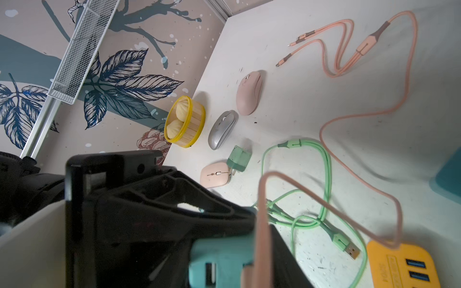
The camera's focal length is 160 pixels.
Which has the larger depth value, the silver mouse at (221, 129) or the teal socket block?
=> It's the silver mouse.
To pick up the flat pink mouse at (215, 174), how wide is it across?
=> 5.7 cm, roughly.
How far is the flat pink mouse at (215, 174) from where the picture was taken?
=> The flat pink mouse at (215, 174) sits about 40.3 cm away.
